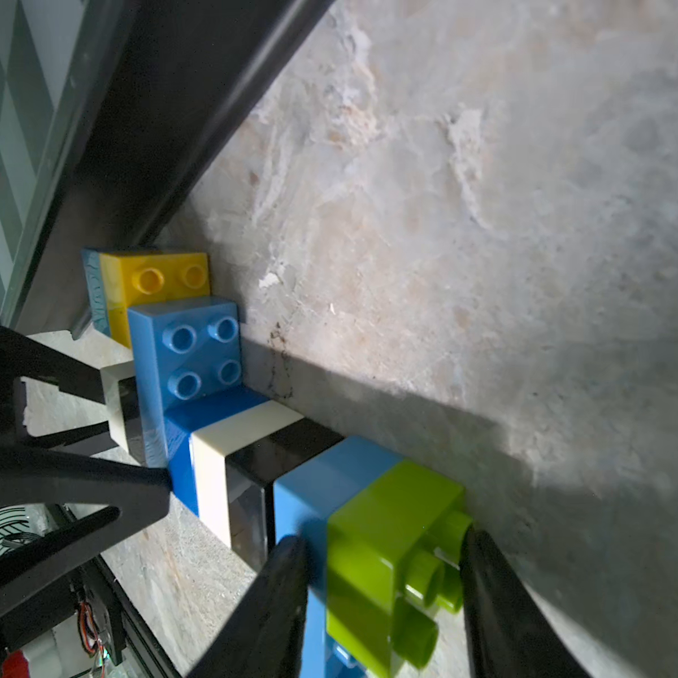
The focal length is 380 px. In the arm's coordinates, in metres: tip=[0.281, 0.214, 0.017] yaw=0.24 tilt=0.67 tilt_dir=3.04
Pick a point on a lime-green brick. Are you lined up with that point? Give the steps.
Lime-green brick: pixel (371, 563)
Where the gripper would land, going straight down: (379, 552)
Error right in the picture ≈ 0.004 m
Error up in the picture ≈ 0.006 m, after correcting for the viewing angle (in raw pixels, the point is below the landing spot)
Picture right, in the arm's axes = (cos(yaw), sin(yaw)) = (cos(0.24), sin(0.24)) = (0.971, 0.238)
Picture up, in the arm's axes = (-sin(yaw), cos(yaw)) = (-0.238, 0.971)
Move = error right × picture right + error up × picture up = 0.004 × (0.971, 0.238) + 0.006 × (-0.238, 0.971) = (0.002, 0.007) m
Target = tip + move = (0.281, 0.214) + (0.002, 0.007) = (0.283, 0.221) m
Length of the move = √(0.002² + 0.007²) = 0.007 m
Lined up (within 0.02 m)? 0.007 < 0.02, so yes
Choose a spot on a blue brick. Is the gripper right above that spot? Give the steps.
Blue brick: pixel (92, 289)
Where the gripper would land, going straight down: (379, 552)
Error right in the picture ≈ -0.143 m
Error up in the picture ≈ 0.049 m
Picture right, in the arm's axes = (cos(yaw), sin(yaw)) = (cos(0.24), sin(0.24)) = (0.971, 0.238)
Picture up, in the arm's axes = (-sin(yaw), cos(yaw)) = (-0.238, 0.971)
Move = error right × picture right + error up × picture up = -0.143 × (0.971, 0.238) + 0.049 × (-0.238, 0.971) = (-0.151, 0.014) m
Target = tip + move = (0.281, 0.214) + (-0.151, 0.014) = (0.130, 0.228) m
Length of the move = √((-0.151)² + 0.014²) = 0.152 m
Lined up (within 0.02 m)? 0.152 ≥ 0.02, so no
